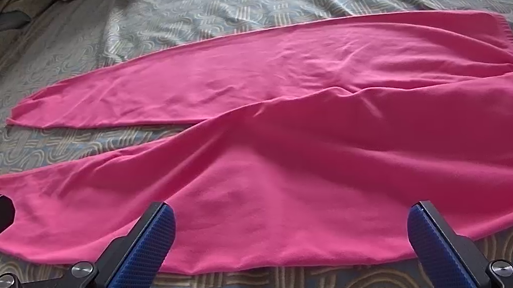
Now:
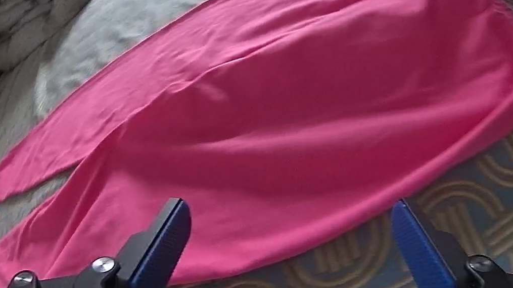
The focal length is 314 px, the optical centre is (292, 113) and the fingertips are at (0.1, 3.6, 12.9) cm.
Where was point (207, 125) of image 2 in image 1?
[362, 135]
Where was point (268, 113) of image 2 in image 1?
[415, 140]
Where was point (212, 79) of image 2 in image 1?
[372, 97]
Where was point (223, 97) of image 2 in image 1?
[381, 116]
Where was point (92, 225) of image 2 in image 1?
[205, 190]
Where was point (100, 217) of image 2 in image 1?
[220, 186]
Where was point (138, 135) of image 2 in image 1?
[278, 120]
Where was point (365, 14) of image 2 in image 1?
[497, 90]
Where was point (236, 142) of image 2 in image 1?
[384, 156]
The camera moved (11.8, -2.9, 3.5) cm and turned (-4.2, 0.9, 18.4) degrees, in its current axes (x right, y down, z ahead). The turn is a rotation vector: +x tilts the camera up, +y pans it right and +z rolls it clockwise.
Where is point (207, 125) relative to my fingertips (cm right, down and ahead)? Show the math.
Match in image 1: (362, 135)
Lens distortion: small
Corrected for the turn = (362, 135) rotated by (4.2, -0.9, -18.4) degrees = (357, 90)
Shift in x = 357 − 207 = 150 px
Pixels from centre = 357 − 292 = 65 px
Depth = (focal length × move right − pixels from centre × move ahead) ÷ shift = (314 × 11.8 − 65 × 3.5) ÷ 150 = (3705.2 − 227.5) ÷ 150 = 3477.7 ÷ 150 = 23.2 cm
Right of the camera ≈ -6.5 cm
Down from the camera ≈ 0.9 cm
Offset = (right, down, depth) − fingertips = (-6.5, 0.9, 23.2) − (0.1, 3.6, 12.9) = (-6.6, -2.7, 10.3) cm
Between the fingers? no
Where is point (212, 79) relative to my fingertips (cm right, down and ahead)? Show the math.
Match in image 1: (372, 97)
Lens distortion: small
Corrected for the turn = (372, 97) rotated by (4.2, -0.9, -18.4) degrees = (355, 50)
Shift in x = 355 − 212 = 143 px
Pixels from centre = 355 − 292 = 63 px
Depth = (focal length × move right − pixels from centre × move ahead) ÷ shift = (314 × 11.8 − 63 × 3.5) ÷ 143 = (3705.2 − 220.5) ÷ 143 = 3484.7 ÷ 143 = 24.4 cm
Right of the camera ≈ -6.5 cm
Down from the camera ≈ -2.8 cm
Offset = (right, down, depth) − fingertips = (-6.5, -2.8, 24.4) − (0.1, 3.6, 12.9) = (-6.6, -6.4, 11.5) cm
Between the fingers? no
